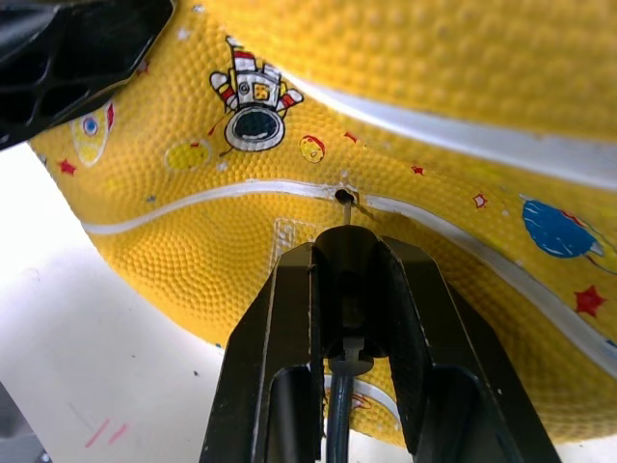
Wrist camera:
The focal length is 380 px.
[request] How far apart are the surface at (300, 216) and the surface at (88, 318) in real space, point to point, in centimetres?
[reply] Roughly 18.7 cm.
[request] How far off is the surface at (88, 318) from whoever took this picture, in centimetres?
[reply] That's 23.2 cm.
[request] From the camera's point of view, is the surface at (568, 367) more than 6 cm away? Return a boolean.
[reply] True
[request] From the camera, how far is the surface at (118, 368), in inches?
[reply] Estimated at 8.6 in.
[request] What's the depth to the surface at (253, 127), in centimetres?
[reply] 10.2 cm.
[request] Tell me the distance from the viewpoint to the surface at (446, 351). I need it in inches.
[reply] I'd estimate 2.4 in.
